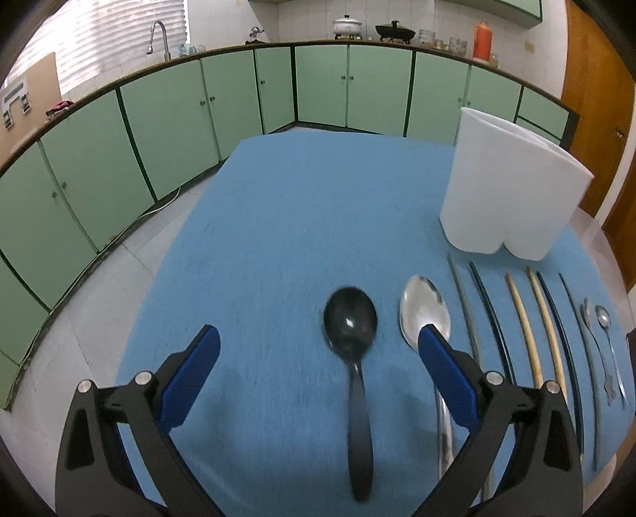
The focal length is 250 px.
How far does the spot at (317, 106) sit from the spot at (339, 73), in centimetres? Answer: 36.1 centimetres
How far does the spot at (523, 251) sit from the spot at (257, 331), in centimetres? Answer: 26.5 centimetres
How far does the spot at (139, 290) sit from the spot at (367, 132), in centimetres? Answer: 179.1 centimetres
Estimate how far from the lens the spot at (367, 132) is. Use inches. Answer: 65.9 inches
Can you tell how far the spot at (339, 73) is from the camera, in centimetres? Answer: 140.3 centimetres
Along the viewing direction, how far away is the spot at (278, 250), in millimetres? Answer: 210 millimetres
